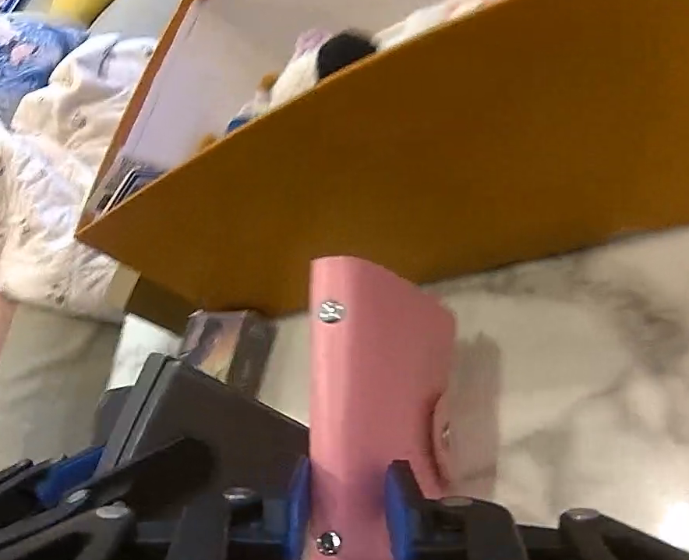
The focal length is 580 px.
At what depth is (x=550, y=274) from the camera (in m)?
0.234

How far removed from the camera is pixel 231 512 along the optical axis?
92 mm

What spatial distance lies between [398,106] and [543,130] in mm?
47

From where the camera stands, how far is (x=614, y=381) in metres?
0.196

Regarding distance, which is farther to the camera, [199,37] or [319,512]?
[199,37]

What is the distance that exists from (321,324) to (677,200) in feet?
0.459

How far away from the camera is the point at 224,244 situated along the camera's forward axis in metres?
0.271

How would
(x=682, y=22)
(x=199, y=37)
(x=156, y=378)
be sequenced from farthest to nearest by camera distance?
(x=199, y=37), (x=156, y=378), (x=682, y=22)

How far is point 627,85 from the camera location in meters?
0.151

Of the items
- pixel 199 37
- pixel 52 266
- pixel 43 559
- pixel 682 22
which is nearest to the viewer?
pixel 43 559

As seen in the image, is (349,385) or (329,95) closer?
(349,385)

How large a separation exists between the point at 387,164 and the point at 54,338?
0.767 m

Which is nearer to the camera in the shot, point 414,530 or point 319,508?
point 414,530

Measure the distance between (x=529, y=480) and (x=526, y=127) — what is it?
12.6cm

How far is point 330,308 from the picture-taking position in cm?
15.7

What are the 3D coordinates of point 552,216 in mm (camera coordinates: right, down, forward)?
(80, -25, 214)

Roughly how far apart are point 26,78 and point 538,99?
144.9 cm

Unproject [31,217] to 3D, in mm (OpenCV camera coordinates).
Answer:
(-491, -108, 822)

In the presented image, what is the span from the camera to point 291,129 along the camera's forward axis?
7.65 inches

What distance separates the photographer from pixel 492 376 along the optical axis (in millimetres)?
232

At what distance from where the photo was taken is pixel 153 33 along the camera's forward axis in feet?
3.614

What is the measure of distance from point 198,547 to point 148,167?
242mm

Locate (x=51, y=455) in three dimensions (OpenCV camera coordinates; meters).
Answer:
(-0.440, 0.253, 0.763)
